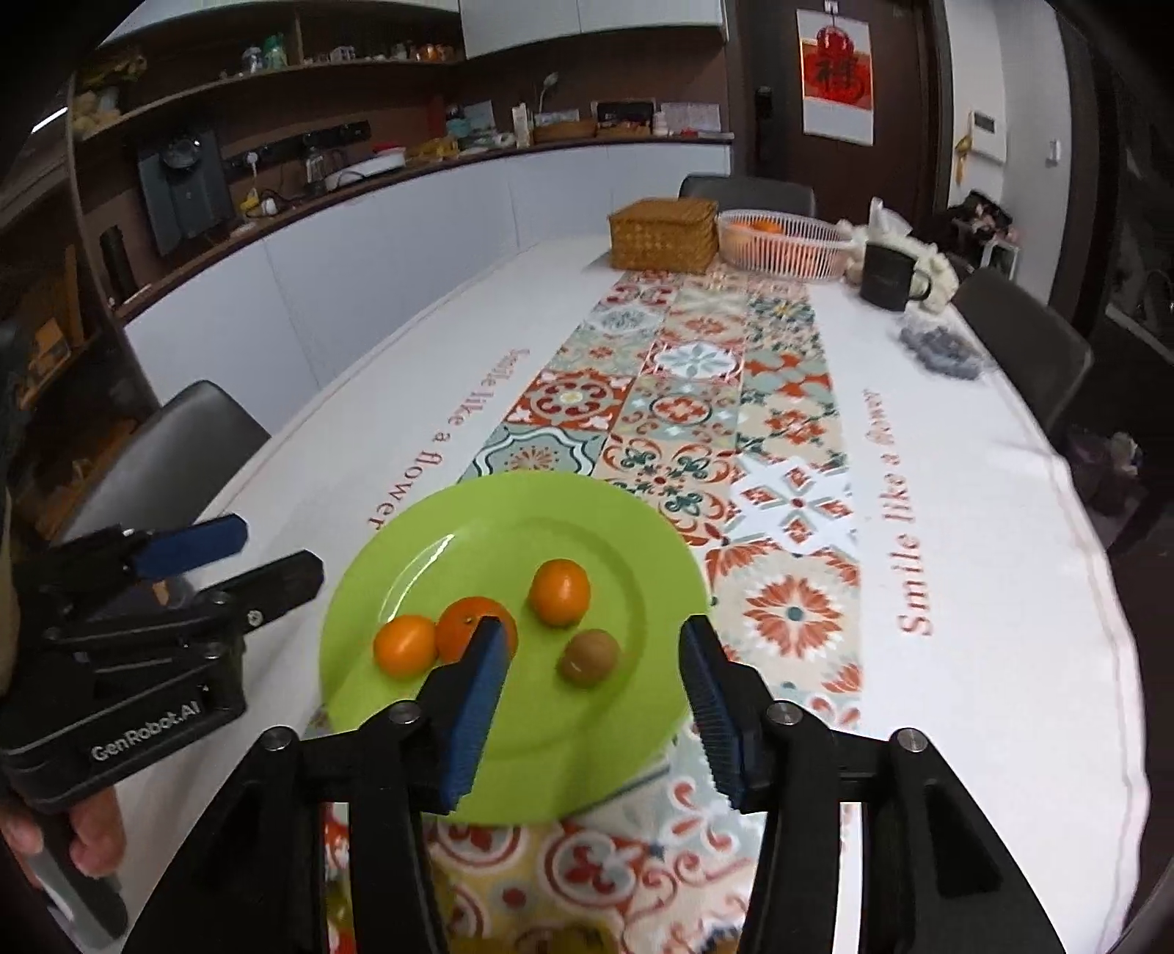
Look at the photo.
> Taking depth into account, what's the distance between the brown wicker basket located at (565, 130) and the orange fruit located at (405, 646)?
roughly 195.5 cm
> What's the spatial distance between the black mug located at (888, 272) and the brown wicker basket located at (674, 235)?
roughly 33.8 cm
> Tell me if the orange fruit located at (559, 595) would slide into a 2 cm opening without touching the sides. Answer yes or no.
no
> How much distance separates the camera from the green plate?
roughly 18.5 cm
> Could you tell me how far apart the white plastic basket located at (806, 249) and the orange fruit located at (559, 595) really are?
roughly 65.9 cm
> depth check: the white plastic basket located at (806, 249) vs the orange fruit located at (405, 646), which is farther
the white plastic basket
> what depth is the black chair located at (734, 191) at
roughly 91.5 cm
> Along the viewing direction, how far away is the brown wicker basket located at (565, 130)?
roughly 135.8 cm
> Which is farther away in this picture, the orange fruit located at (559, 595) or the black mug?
the black mug
